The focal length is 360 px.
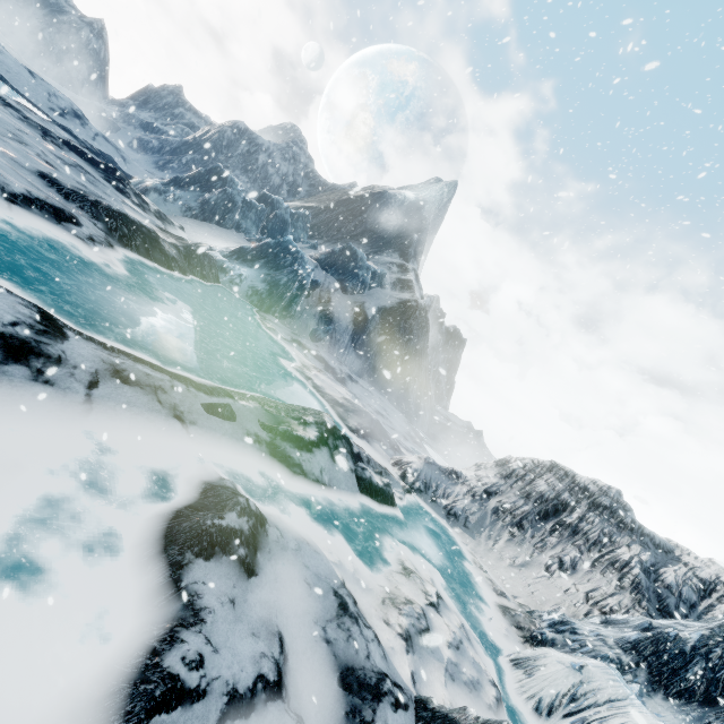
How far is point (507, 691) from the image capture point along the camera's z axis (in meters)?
6.87

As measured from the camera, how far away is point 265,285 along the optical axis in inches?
1096

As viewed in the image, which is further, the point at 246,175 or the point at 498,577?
the point at 246,175

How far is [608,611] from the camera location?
11.6 m

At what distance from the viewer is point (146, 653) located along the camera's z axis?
305 cm

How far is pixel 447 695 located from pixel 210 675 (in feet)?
12.9

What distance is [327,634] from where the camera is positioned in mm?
4598

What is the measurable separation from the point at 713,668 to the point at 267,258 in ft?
102

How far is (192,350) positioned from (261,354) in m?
5.54

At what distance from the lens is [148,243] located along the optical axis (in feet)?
52.6

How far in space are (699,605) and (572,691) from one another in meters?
9.72

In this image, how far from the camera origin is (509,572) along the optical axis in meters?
12.5

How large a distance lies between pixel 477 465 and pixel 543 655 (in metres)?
9.95

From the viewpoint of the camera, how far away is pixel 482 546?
1315cm

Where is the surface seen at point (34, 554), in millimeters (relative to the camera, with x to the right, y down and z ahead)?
(-3057, 1800, 3379)

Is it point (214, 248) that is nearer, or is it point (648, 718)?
point (648, 718)

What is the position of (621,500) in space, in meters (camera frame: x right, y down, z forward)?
(10.74, 5.73, 14.97)

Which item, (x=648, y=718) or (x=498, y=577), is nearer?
(x=648, y=718)

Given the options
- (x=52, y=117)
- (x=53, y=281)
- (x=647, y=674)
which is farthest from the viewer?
(x=52, y=117)

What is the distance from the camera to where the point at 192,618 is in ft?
11.5

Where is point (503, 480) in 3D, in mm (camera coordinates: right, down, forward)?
(6235, 5192, 15898)

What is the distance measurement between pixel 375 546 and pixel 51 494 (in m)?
6.20

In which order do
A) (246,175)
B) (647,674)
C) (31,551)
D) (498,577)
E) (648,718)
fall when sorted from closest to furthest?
(31,551) < (648,718) < (647,674) < (498,577) < (246,175)
